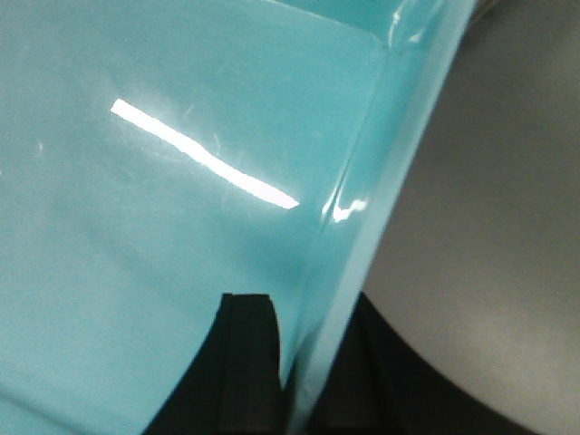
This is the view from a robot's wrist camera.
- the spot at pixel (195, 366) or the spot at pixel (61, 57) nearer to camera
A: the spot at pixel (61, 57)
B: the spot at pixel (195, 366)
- B
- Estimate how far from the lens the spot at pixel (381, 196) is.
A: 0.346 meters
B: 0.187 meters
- B
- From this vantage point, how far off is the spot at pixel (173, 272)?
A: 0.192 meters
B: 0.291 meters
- A
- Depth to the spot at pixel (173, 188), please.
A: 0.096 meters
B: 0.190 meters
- B
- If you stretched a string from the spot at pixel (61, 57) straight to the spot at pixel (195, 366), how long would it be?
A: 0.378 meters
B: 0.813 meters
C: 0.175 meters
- C
